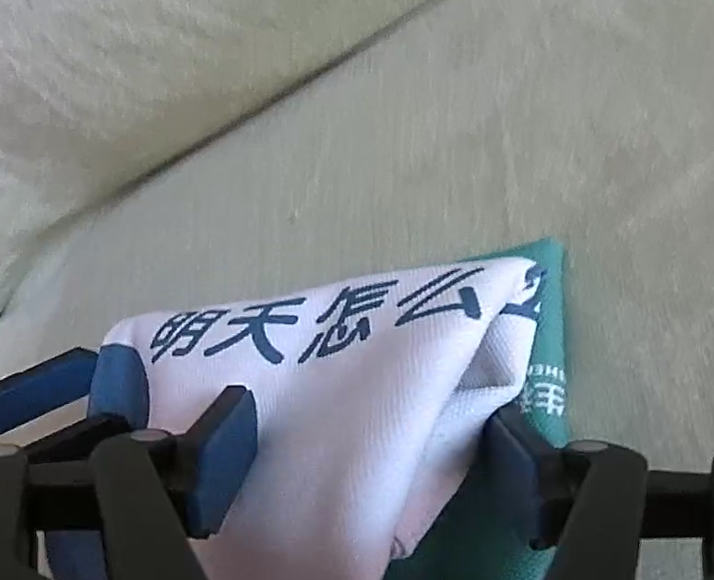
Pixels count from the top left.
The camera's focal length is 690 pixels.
Q1. Tell me the distance from the viewpoint to point <137, 564>. I need it in mm.
A1. It's roughly 66 millimetres from the lens.

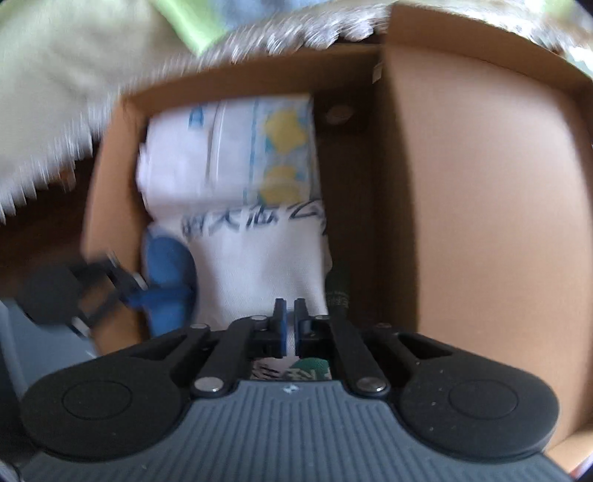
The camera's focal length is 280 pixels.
Q2. Tell me the distance from the viewpoint to point <476, 425>. I need it in mm.
A2. It's roughly 38 millimetres from the lens.

